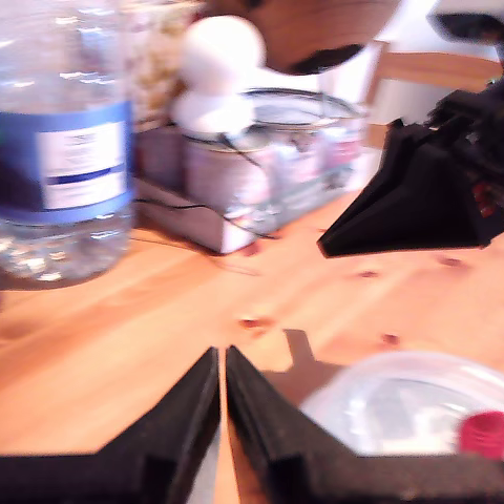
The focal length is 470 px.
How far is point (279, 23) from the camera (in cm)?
50.6
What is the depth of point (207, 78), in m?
0.490
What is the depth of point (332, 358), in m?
0.415
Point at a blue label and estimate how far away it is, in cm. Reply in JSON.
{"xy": [62, 173], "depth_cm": 41.9}
